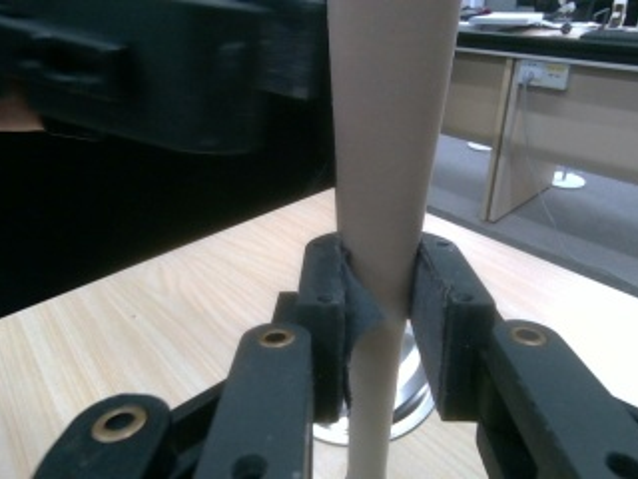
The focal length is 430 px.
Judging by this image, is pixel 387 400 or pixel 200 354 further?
pixel 200 354

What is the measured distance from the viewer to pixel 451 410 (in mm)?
78

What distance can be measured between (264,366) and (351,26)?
0.168 feet

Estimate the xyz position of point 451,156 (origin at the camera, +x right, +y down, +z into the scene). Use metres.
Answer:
(0.738, -0.460, 2.375)

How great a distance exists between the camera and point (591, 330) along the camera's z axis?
1.312ft

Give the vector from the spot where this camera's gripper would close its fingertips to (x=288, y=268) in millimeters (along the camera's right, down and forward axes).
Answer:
(-50, 28, 402)

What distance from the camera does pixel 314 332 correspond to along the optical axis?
0.235 feet

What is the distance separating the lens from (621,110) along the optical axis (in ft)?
4.203

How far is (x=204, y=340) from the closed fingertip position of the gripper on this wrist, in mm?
344

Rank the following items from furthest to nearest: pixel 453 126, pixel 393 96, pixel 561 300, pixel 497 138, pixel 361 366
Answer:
1. pixel 453 126
2. pixel 497 138
3. pixel 561 300
4. pixel 361 366
5. pixel 393 96

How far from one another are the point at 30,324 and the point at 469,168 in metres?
2.118

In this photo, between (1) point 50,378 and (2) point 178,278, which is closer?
(1) point 50,378

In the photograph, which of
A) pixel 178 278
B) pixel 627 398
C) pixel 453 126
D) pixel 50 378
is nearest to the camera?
pixel 627 398

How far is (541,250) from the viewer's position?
1.586 meters

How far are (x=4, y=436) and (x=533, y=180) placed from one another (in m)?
1.937

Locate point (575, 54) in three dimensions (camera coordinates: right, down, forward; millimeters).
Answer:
(790, -569, 1290)

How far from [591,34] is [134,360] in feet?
5.221

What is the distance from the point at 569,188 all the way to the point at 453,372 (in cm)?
226.4

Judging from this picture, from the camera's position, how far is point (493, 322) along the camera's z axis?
69mm

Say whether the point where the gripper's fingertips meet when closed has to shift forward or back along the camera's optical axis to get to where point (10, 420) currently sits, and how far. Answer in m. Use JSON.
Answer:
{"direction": "forward", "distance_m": 0.243}

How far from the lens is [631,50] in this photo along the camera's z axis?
1.176m

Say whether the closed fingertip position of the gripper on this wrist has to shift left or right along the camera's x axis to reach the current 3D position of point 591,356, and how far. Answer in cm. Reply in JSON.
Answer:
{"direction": "right", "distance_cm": 22.9}

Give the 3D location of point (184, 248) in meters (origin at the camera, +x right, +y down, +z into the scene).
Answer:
(-0.171, 0.011, 0.563)

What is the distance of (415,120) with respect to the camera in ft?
0.225

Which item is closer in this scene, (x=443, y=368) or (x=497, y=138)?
(x=443, y=368)

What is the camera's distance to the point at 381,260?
0.278ft

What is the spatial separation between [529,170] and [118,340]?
1764mm
